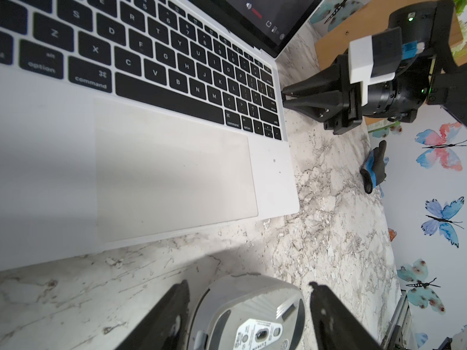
Forward distance along the gripper's axis, fingertips to the laptop?
Answer:
7.2 cm.
Is the laptop to your left, gripper-wise?
Answer:
Yes.
